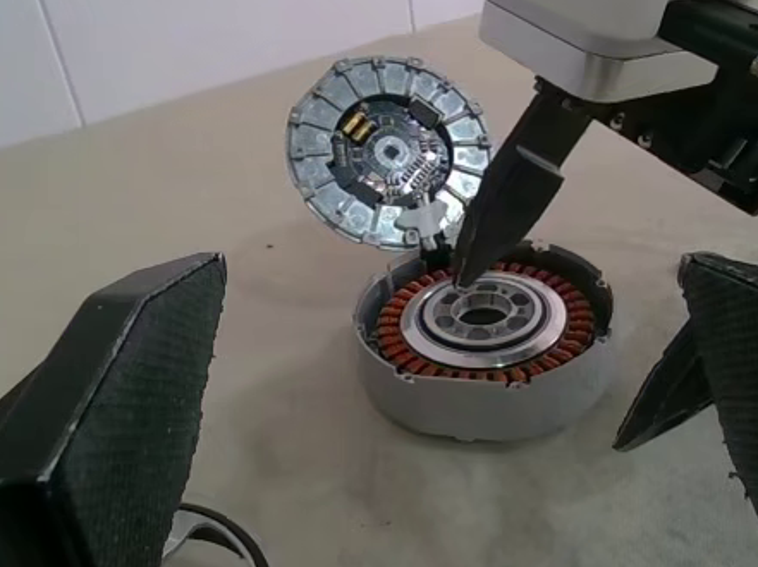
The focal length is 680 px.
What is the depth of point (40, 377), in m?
0.07
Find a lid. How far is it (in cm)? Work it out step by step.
Pixel: (385, 146)
Opposite edges: (328, 222), (444, 80)
Size in the image = sqrt((444 - 328)^2 + (222 - 80)^2) = 183 px
Actual size: about 6.6 cm
Distance = focal length * actual size / size in the image = 680 * 6.6 / 183 = 24.5 cm
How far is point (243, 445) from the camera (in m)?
0.23
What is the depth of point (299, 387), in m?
0.25
